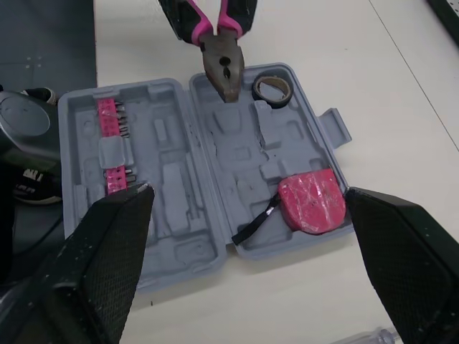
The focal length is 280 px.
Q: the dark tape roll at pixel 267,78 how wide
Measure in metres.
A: Roughly 0.044 m.
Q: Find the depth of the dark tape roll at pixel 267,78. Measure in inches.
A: I'd say 12.3 in.
